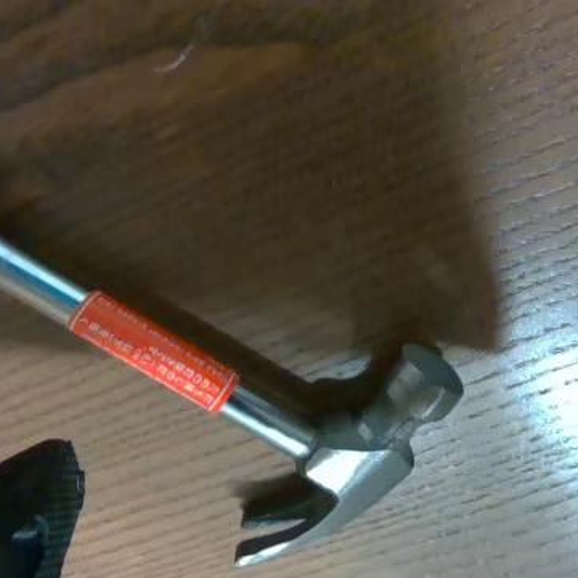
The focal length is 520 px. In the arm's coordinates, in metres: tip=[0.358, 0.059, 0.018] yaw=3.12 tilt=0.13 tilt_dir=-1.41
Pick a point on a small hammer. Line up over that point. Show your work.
Small hammer: pixel (352, 455)
Where the gripper would land: (334, 419)
Offset right in the picture ≈ 0.004 m
Offset up in the picture ≈ -0.006 m
Picture right, in the arm's axes = (cos(yaw), sin(yaw)) = (cos(3.12), sin(3.12)) = (-1.000, 0.022)
Picture up, in the arm's axes = (-sin(yaw), cos(yaw)) = (-0.022, -1.000)
Move = offset right × picture right + offset up × picture up = 0.004 × (-1.000, 0.022) + (-0.006) × (-0.022, -1.000) = (-0.004, 0.006) m
Goal = tip + move = (0.358, 0.059) + (-0.004, 0.006) = (0.354, 0.065) m
Length of the move = √((-0.004)² + 0.006²) = 0.007 m
Lined up before the move (within 0.02 m)? 0.007 < 0.02, so yes
